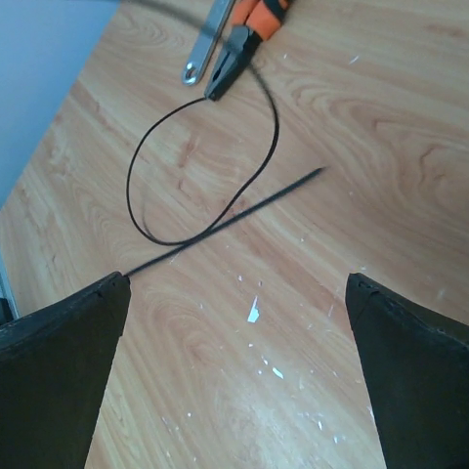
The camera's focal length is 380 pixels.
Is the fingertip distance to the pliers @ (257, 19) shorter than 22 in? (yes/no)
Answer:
Yes
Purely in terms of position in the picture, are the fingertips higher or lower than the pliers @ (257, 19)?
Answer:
Lower
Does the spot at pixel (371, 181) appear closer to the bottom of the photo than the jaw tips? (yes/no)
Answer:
No
